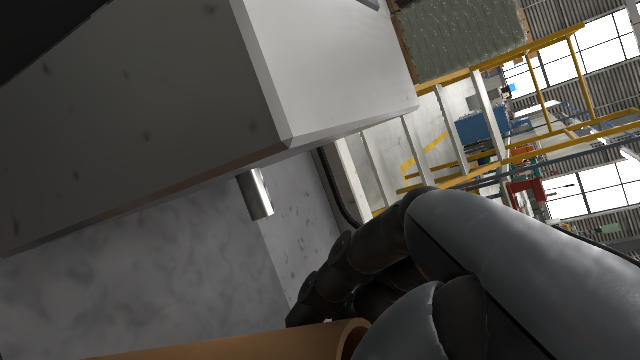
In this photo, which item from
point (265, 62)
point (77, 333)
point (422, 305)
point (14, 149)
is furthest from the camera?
point (77, 333)

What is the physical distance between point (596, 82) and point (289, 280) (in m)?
17.301

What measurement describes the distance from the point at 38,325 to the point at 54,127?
6.50 inches

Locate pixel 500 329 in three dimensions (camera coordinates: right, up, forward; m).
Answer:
(0.031, -0.025, 0.070)

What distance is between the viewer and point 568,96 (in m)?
14.861

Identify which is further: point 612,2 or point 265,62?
point 612,2

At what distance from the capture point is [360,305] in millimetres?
183

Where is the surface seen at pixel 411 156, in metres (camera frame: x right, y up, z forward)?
(1.066, 0.274, 4.772)

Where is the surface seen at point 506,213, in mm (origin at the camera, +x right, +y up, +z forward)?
(44, -8, 97)

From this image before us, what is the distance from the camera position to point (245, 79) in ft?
0.565

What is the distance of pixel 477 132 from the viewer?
7.528 meters

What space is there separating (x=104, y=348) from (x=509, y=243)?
1.173 feet

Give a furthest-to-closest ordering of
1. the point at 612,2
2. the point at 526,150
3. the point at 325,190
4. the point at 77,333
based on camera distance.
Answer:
the point at 612,2 → the point at 526,150 → the point at 325,190 → the point at 77,333

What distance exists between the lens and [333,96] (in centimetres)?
22.4

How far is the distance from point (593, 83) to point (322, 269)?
1758.2cm

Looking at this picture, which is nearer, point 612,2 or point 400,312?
point 400,312

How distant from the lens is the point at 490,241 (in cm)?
8.7

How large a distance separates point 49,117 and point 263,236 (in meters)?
0.402

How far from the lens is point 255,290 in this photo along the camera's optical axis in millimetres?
515

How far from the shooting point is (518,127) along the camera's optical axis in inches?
351.74

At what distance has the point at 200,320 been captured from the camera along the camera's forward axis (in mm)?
429

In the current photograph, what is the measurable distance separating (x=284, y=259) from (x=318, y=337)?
49.6cm

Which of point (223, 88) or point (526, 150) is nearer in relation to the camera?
point (223, 88)
